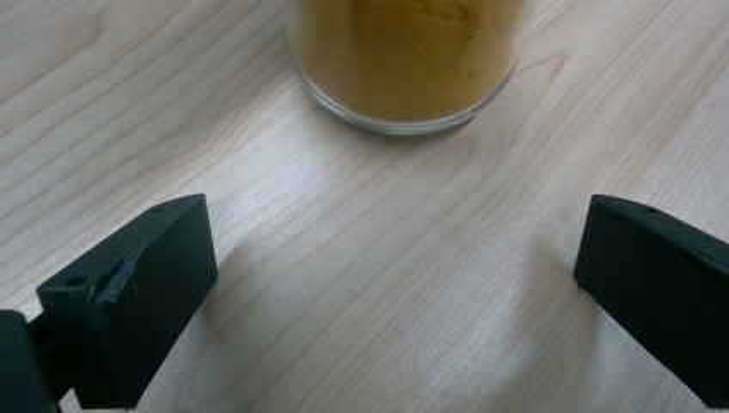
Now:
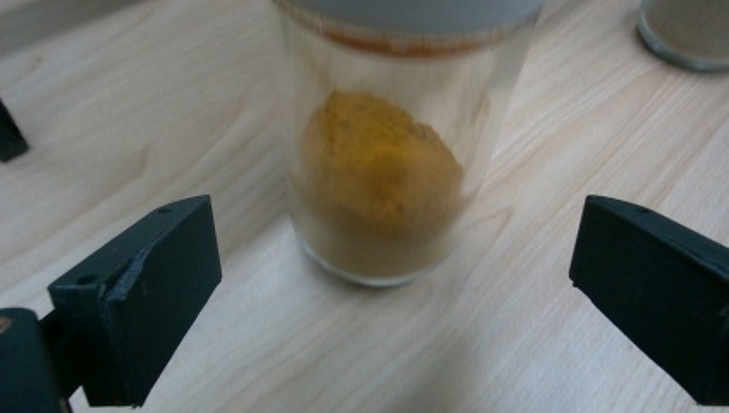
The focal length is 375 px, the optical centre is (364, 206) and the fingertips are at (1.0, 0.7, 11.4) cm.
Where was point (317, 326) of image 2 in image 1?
[336, 192]
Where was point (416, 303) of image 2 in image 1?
[459, 160]
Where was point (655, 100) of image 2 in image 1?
out of view
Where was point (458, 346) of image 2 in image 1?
[515, 205]
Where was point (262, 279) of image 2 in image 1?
[262, 145]
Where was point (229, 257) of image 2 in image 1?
[217, 125]
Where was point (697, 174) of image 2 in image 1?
out of view
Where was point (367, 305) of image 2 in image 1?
[398, 164]
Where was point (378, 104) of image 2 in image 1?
out of view
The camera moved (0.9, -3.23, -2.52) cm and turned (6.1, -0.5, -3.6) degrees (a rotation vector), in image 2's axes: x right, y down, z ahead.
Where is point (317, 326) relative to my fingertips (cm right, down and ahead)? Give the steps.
In image 1: (336, 192)
Lens distortion: small
Corrected for the turn = (336, 192) rotated by (-6.1, 0.5, 3.6) degrees = (339, 230)
Disparity in y = 230 − 326 = -96 px
Pixels from centre = 230 − 206 = 24 px
Depth = (focal length × move down − pixels from centre × move ahead) / disparity = (375 × (-3.23) − 24 × (-2.52)) / (-96) = (-1211.25 − (-60.48)) / (-96) = -1150.77 / (-96) = 12.0 cm
Right of the camera = (x − centre x) × depth / focal length = (317 − 364) × 12.0 / 375 = -1.5 cm
Down from the camera = (y − centre y) × depth / focal length = (326 − 206) × 12.0 / 375 = 3.8 cm
From the fingertips = (right, down, depth) − fingertips = (-1.5, 3.8, 12.0) − (1.0, 0.7, 11.4) = (-2.5, 3.1, 0.6) cm
Would closing now pinch that exact spot? no
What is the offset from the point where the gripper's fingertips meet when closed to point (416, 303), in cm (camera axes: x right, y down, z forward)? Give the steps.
In image 1: (459, 160)
Lens distortion: small
Corrected for the turn = (459, 160) rotated by (-6.1, 0.5, 3.6) degrees = (463, 206)
Disparity in y = 206 − 303 = -97 px
Pixels from centre = 206 − 206 = 0 px
Depth = (focal length × move down − pixels from centre × move ahead) / disparity = (375 × (-3.23) − 0 × (-2.52)) / (-97) = (-1211.25 − 0) / (-97) = -1211.25 / (-97) = 12.5 cm
Right of the camera = (x − centre x) × depth / focal length = (416 − 364) × 12.5 / 375 = 1.7 cm
Down from the camera = (y − centre y) × depth / focal length = (303 − 206) × 12.5 / 375 = 3.2 cm
From the fingertips = (right, down, depth) − fingertips = (1.7, 3.2, 12.5) − (1.0, 0.7, 11.4) = (0.7, 2.5, 1.1) cm
Would closing now pinch that exact spot? no
